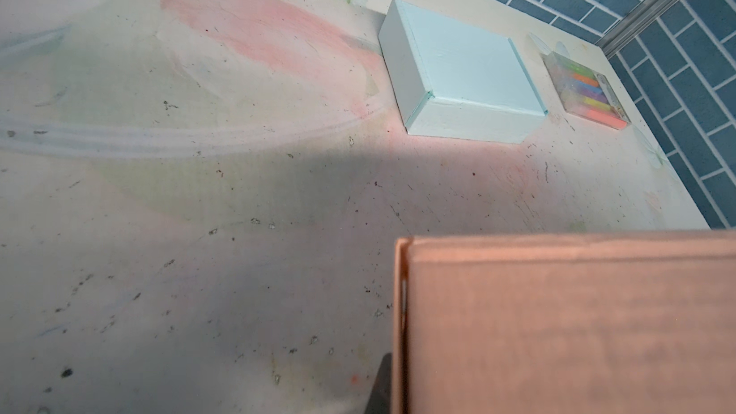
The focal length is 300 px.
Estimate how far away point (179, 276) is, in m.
0.148
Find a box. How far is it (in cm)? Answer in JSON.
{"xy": [461, 82], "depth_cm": 26.0}
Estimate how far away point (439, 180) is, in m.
0.256
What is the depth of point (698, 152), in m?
0.567
